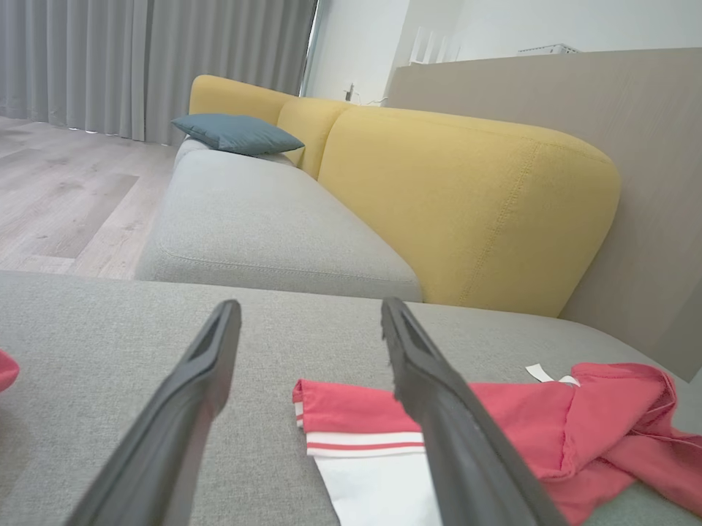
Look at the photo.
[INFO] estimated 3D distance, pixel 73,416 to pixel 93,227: 1363 mm
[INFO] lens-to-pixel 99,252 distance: 1118 mm
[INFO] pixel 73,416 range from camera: 210 mm
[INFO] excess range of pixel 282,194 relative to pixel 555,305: 145 mm
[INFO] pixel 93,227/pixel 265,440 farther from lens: pixel 93,227
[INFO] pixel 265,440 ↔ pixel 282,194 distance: 810 mm
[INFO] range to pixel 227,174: 1033 mm
